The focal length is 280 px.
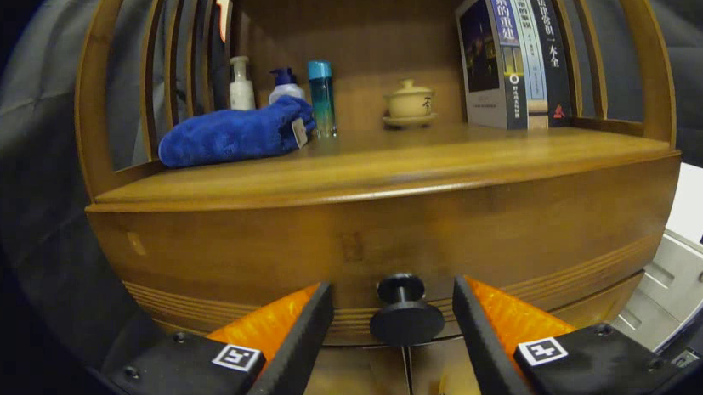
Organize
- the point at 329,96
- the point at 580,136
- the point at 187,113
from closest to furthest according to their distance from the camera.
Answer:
the point at 580,136, the point at 187,113, the point at 329,96

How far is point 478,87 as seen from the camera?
387 mm

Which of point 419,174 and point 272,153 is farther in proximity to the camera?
point 272,153

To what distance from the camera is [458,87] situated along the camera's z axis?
1.578ft

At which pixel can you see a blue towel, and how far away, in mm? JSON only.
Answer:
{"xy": [235, 134], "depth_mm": 279}

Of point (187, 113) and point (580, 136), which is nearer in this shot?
point (580, 136)

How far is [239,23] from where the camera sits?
1.508ft

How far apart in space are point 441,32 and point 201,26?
0.471 metres

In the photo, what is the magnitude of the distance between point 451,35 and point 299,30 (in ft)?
1.027

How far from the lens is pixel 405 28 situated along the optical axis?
44.7 centimetres

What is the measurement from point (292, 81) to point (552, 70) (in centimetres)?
43.4

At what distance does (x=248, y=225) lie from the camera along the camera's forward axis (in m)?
0.154

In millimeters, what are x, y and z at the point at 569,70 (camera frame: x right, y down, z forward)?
(296, -199, 255)

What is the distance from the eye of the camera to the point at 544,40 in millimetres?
250

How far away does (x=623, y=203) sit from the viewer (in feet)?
0.459

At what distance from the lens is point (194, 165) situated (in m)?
0.300

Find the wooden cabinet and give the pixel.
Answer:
(383, 232)

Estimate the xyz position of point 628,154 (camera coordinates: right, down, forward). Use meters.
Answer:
(0.216, -0.034, 0.134)

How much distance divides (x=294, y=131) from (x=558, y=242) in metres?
0.319
